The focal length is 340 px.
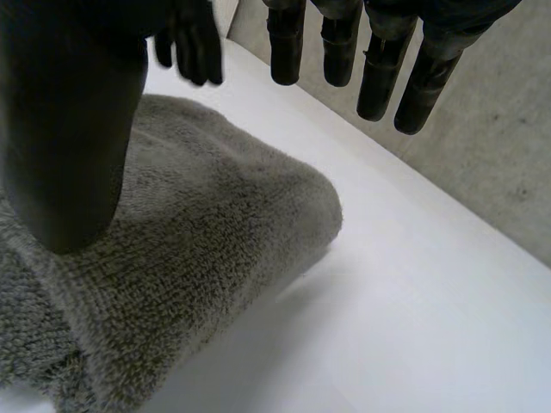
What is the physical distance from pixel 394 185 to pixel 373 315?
31.9 centimetres

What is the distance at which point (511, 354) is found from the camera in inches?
12.05

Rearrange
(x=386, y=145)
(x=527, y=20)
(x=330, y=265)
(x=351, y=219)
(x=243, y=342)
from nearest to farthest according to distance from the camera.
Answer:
1. (x=243, y=342)
2. (x=330, y=265)
3. (x=351, y=219)
4. (x=527, y=20)
5. (x=386, y=145)

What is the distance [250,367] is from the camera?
193 millimetres

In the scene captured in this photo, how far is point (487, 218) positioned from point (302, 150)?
0.38 meters

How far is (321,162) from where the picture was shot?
478 millimetres

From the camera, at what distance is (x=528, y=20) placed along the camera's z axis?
53.1 cm

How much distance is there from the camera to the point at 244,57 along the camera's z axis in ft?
2.70

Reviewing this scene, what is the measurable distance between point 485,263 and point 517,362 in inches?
7.01

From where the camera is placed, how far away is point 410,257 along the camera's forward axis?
1.210 ft

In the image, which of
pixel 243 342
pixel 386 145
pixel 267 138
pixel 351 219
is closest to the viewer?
pixel 243 342

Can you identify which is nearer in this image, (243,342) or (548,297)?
(243,342)

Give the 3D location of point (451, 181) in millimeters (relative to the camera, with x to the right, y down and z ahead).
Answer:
(338, -41, 638)

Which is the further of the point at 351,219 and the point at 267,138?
the point at 267,138

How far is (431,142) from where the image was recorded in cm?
64.9

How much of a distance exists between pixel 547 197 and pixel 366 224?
0.38 m

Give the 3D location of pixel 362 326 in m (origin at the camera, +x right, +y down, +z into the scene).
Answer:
(0.066, 0.091, 0.251)

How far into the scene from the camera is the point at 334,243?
0.32m

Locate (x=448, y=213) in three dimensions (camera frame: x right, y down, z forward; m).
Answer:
(0.285, 0.017, 0.548)

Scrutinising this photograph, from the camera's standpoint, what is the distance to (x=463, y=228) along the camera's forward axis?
1.736 ft

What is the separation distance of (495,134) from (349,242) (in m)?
0.42

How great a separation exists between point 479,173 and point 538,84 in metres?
0.16

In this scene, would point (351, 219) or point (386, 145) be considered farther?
point (386, 145)
